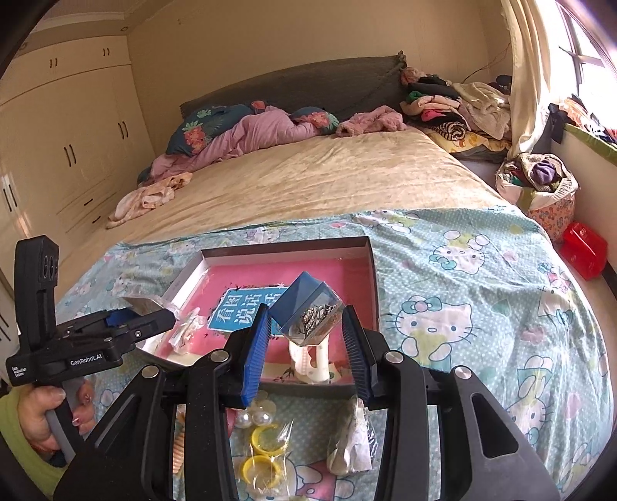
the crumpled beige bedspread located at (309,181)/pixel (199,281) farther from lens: crumpled beige bedspread located at (309,181)
